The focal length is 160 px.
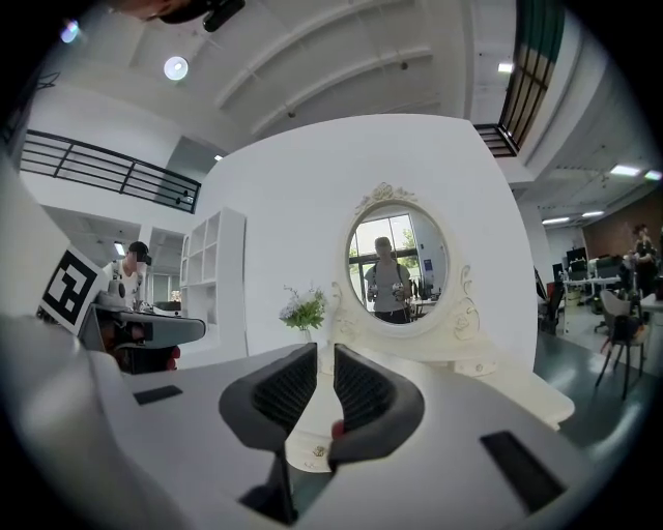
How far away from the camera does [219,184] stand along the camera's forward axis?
1.76m

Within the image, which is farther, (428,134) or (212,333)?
(212,333)

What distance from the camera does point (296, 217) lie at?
931 millimetres

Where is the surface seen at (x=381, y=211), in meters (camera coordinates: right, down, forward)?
(0.257, -0.264, 0.709)

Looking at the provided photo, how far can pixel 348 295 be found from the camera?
2.340 feet

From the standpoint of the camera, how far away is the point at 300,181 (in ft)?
3.15

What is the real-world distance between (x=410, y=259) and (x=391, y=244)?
0.11 m

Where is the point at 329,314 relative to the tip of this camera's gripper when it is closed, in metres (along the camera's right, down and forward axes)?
(0.015, 0.181, 0.640)

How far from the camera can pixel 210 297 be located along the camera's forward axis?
142.6cm

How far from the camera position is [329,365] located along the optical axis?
59.2 cm

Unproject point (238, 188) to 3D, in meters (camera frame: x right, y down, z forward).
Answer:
(-0.935, -0.813, 1.412)

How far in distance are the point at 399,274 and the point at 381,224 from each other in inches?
9.88

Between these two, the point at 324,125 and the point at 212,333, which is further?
the point at 212,333

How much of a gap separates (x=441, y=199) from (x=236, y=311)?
1.46 m

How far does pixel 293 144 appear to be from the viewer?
1.07 m

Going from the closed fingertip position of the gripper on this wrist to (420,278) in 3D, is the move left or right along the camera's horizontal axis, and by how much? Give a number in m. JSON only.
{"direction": "right", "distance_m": 0.397}

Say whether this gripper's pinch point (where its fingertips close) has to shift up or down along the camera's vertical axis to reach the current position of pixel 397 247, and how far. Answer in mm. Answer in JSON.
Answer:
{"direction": "up", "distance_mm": 136}

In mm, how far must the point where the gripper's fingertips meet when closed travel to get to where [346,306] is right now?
626

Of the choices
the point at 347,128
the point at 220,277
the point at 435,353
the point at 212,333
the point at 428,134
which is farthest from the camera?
the point at 212,333

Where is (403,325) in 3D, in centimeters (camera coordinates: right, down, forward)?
(31.4, 24.7, 59.4)

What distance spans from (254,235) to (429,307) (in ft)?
3.99

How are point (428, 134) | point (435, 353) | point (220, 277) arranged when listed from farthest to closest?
point (220, 277), point (428, 134), point (435, 353)

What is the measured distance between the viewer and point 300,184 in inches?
37.63

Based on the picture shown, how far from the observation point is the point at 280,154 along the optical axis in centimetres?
113.7

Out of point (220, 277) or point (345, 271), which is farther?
point (220, 277)

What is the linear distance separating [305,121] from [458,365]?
5.08m

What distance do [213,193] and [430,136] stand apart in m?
2.50
